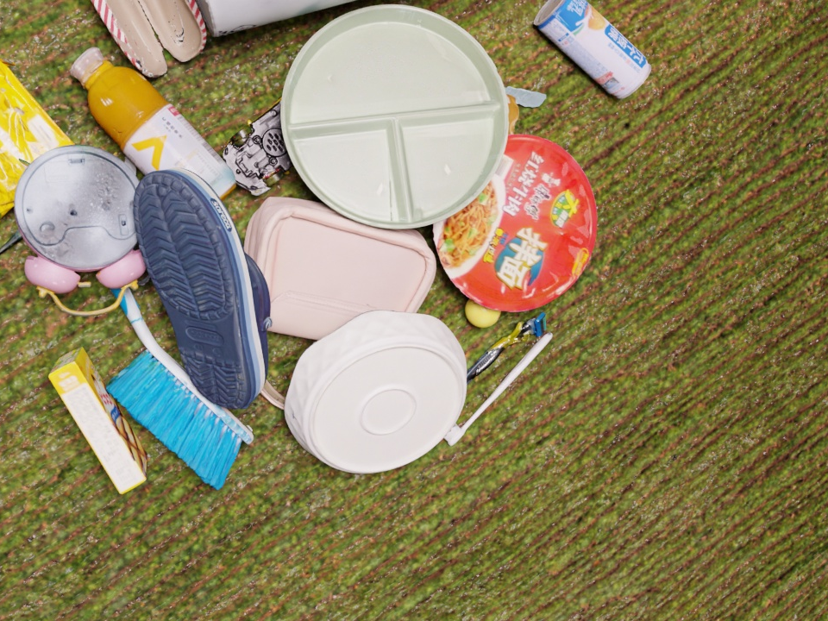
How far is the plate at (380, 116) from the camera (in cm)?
79.7
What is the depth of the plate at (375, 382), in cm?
84.7
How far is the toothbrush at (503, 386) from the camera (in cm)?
93.4
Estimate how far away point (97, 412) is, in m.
0.786
